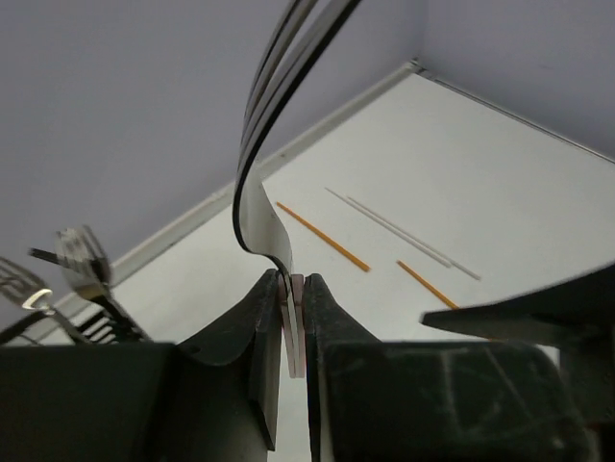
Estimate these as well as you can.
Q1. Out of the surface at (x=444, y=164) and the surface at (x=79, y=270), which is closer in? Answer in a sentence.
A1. The nearer one is the surface at (x=79, y=270).

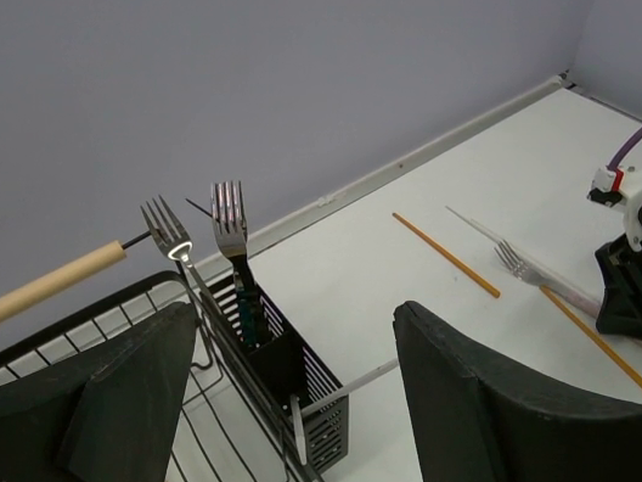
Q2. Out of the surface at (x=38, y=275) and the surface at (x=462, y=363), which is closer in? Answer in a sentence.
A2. The nearer one is the surface at (x=462, y=363).

